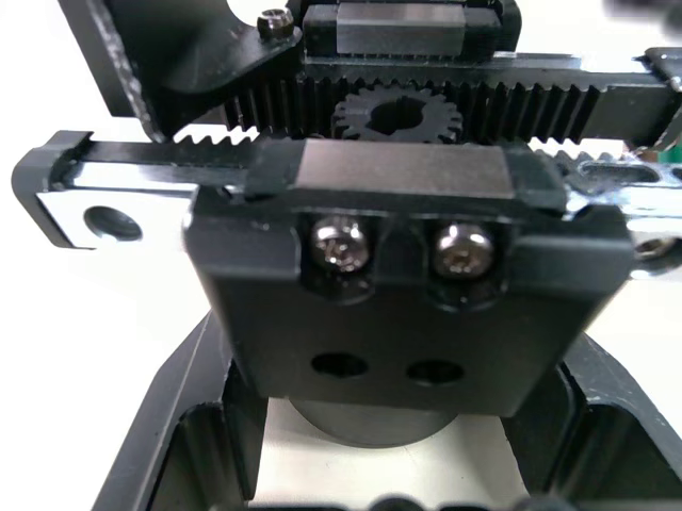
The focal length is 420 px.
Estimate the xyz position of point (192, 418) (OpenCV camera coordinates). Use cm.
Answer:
(-2.0, 2.3, 5.6)

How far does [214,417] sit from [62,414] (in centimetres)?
5.4

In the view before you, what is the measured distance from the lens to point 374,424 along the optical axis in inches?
2.77

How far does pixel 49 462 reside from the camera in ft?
0.274

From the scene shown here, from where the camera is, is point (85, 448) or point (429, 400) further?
point (85, 448)

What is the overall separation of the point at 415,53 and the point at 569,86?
0.022m

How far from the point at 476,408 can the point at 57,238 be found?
2.25 inches

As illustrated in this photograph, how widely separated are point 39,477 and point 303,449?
52 millimetres

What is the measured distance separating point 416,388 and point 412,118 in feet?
0.109

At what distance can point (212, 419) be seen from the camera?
0.191ft

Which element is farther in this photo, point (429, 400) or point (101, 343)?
point (101, 343)

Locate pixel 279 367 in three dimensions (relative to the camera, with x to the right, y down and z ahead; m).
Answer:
(-0.007, 0.013, 0.048)

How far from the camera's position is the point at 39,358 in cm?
9.9

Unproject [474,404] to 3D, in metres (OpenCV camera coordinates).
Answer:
(0.016, 0.018, 0.050)

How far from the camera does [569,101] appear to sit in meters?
0.061

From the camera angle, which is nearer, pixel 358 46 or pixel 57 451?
pixel 358 46

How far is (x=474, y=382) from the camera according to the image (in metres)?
0.047

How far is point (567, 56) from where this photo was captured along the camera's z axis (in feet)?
0.204

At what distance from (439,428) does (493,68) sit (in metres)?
0.067

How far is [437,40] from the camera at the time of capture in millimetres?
61

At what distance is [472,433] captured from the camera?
8.7cm
